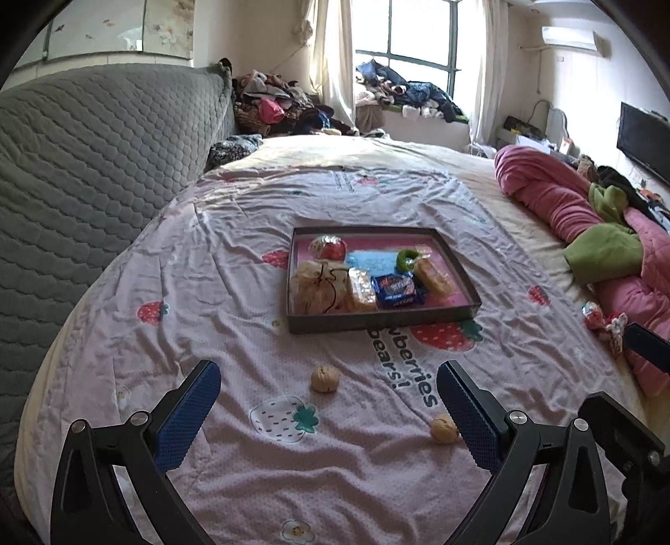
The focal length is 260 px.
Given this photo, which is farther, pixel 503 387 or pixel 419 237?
pixel 419 237

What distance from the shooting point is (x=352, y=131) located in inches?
76.66

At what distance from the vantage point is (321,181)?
0.751 meters

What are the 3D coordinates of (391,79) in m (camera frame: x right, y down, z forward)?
(0.689, -2.371, 2.190)

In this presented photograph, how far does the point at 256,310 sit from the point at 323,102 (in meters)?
2.385

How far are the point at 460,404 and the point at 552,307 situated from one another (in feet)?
1.644

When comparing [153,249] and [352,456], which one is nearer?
[352,456]

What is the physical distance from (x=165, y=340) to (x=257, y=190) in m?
0.516

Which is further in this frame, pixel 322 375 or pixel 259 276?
pixel 259 276

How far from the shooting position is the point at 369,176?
81.9 centimetres

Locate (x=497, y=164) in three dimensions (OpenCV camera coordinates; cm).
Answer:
(71.9, -53.2, 85.6)

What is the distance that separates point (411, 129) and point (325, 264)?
2.746 meters

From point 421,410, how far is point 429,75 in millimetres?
3774

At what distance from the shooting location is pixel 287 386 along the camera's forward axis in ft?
0.952

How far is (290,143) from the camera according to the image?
1.285 m

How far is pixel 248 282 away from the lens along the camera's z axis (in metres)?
0.427

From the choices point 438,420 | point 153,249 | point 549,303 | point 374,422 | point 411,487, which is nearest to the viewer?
point 411,487

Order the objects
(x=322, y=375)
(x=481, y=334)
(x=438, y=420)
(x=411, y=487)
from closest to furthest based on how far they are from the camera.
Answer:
(x=411, y=487) → (x=438, y=420) → (x=322, y=375) → (x=481, y=334)

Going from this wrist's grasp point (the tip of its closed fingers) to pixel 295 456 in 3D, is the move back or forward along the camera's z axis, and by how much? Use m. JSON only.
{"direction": "forward", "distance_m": 0.092}

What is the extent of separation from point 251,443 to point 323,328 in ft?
0.599

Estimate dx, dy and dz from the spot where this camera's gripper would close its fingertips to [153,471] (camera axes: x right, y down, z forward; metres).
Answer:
(-0.046, 0.013, -0.089)

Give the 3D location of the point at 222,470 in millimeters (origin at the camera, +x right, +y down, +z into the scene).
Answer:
(-113, 190, 201)

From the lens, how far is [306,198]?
0.653 meters

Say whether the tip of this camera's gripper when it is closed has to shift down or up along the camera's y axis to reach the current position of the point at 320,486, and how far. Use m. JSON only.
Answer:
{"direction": "down", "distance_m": 0.160}

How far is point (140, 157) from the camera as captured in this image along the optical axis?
22.53 inches

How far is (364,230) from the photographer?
52.1 cm

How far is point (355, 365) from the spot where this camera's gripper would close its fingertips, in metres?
0.203
